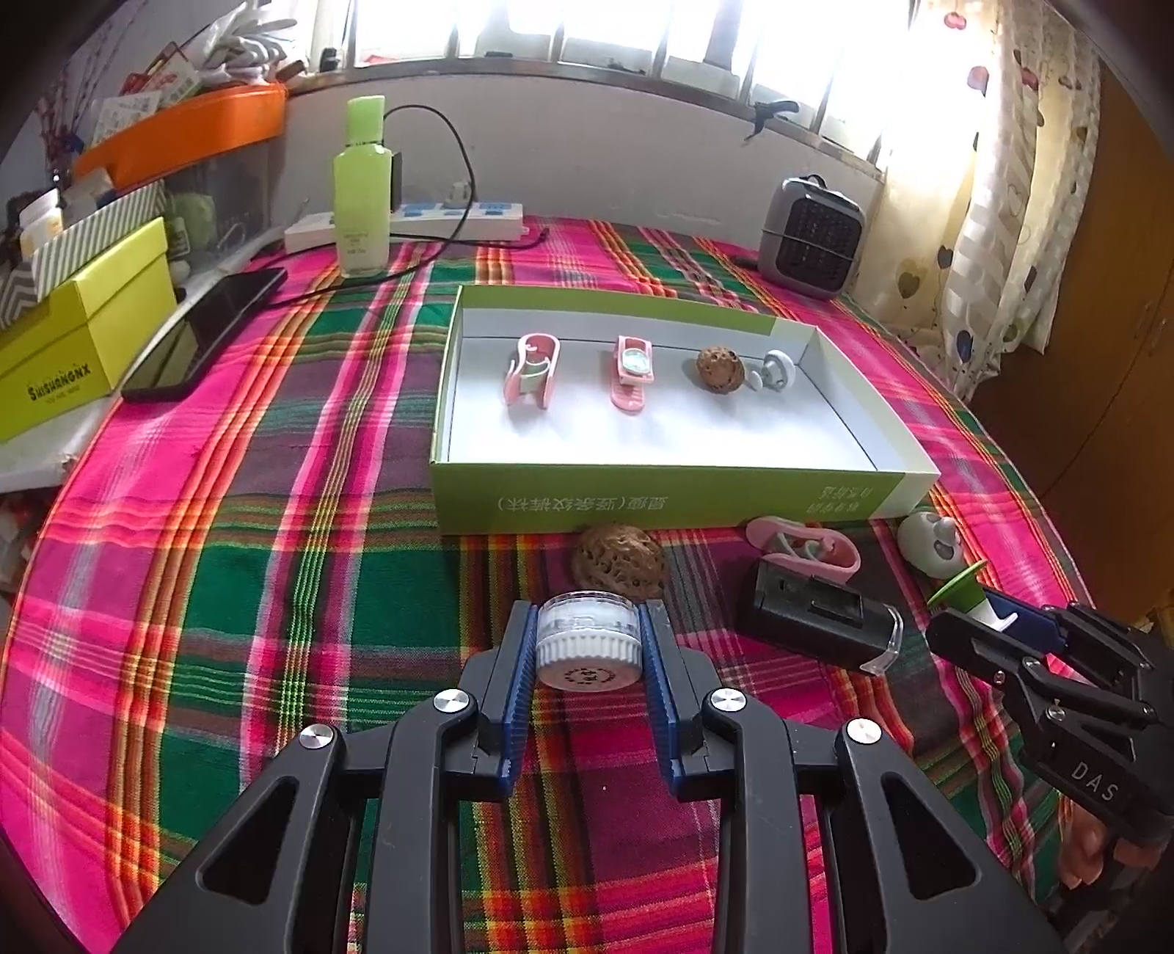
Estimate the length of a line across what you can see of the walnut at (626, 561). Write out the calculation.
True size: about 2.9 cm
Edges: (575, 549), (664, 571)
Size in pixels = sqrt((664 - 575)^2 + (571 - 549)^2) = 92 px
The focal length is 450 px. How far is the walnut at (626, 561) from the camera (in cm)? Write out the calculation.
Depth = focal length * true size / size in pixels = 450 * 2.9 / 92 = 14.2 cm
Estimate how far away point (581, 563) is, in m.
0.141
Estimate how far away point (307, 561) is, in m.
0.143
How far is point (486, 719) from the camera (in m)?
0.074
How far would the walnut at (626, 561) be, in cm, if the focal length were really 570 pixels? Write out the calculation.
Depth = focal length * true size / size in pixels = 570 * 2.9 / 92 = 18.0 cm
